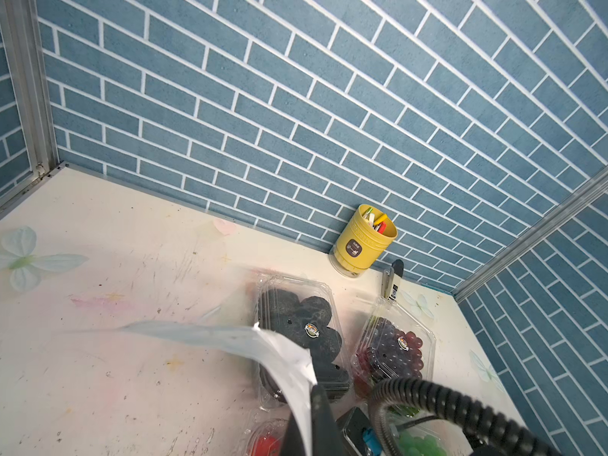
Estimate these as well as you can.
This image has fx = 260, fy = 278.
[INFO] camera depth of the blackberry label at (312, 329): 39.7 centimeters
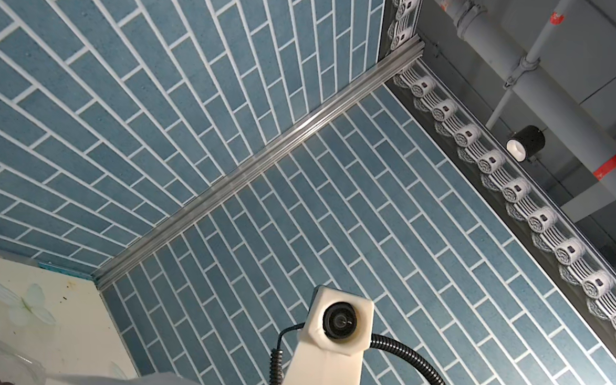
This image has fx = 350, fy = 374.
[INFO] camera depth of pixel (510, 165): 84.0 centimeters
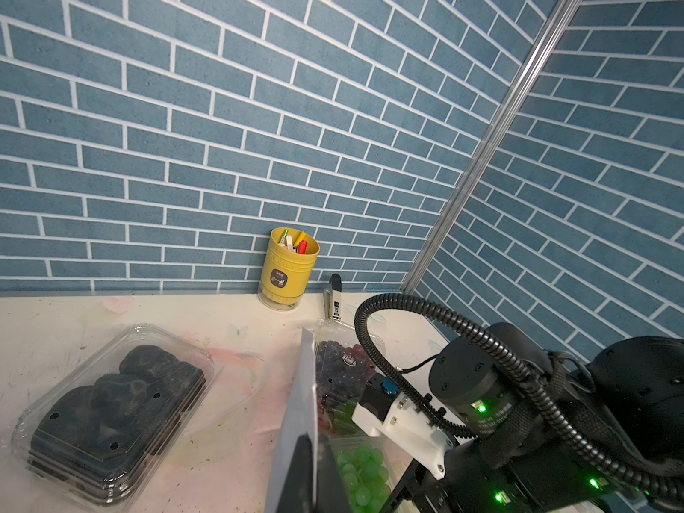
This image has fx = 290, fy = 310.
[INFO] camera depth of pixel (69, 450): 25.2 centimeters
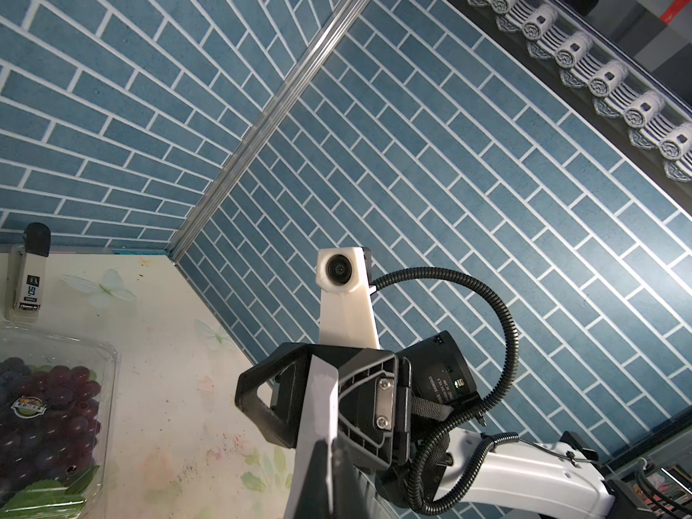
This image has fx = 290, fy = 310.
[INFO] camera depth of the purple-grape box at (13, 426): 24.6 centimeters
